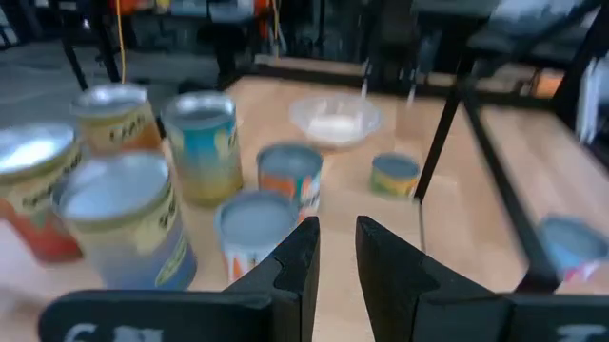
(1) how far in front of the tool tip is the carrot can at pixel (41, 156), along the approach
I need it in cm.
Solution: Around 11.4 cm
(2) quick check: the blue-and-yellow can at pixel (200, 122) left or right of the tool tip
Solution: Left
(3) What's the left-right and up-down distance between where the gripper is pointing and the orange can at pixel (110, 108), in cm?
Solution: 19.4 cm to the left; 1.6 cm up
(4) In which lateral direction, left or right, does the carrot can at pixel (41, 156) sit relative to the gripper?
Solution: Left
